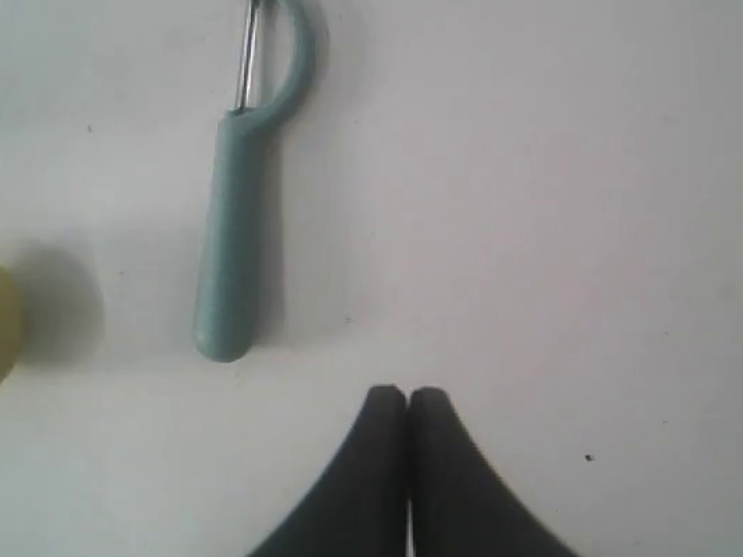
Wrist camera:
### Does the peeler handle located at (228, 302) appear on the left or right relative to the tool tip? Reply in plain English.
From the hand's current position, the peeler handle located at (228, 302) is to the left.

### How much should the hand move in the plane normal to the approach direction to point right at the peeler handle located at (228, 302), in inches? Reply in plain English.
The in-plane displacement from the gripper axis to the peeler handle located at (228, 302) amounts to 2.7 inches to the left and 1.1 inches down.

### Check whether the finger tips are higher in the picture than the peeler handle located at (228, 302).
No.

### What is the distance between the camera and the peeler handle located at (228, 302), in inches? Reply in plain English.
The depth of the peeler handle located at (228, 302) is 10.6 inches.

